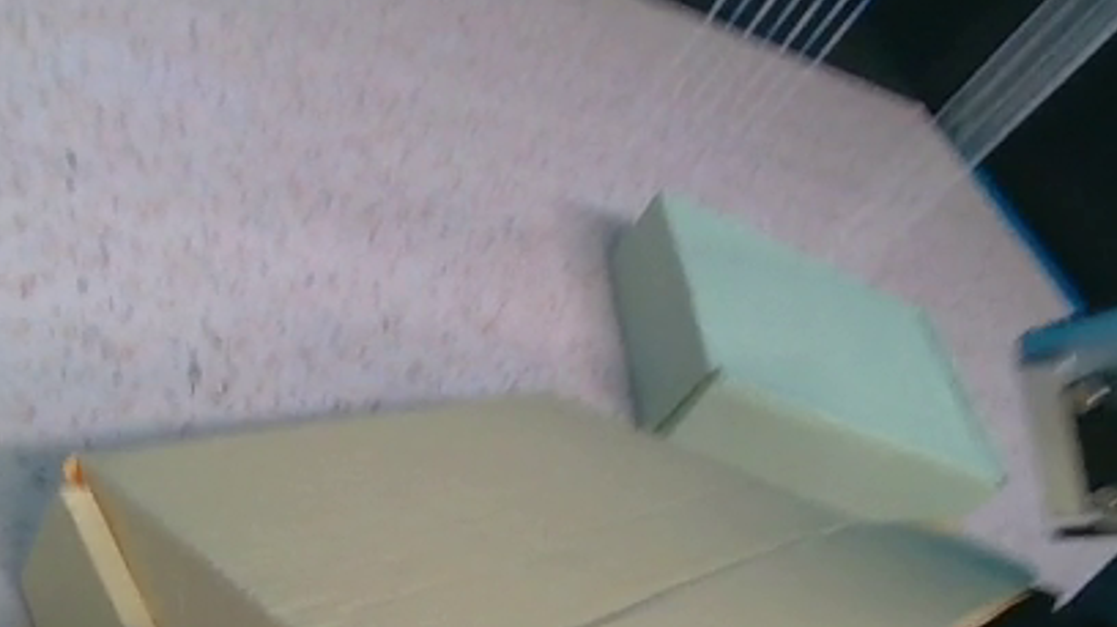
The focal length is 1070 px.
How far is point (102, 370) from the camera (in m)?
0.283
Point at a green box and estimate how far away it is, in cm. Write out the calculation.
Pixel: (806, 351)
Edge pixels: (613, 288), (1004, 473)
Apparent span = sqrt((1004 - 613)**2 + (473 - 288)**2) = 433 px
Actual span ~ 17.3 cm
Distance = focal length * actual span / apparent span = 1070 * 17.3 / 433 = 42.8 cm
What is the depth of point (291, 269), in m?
0.346
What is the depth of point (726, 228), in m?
0.433
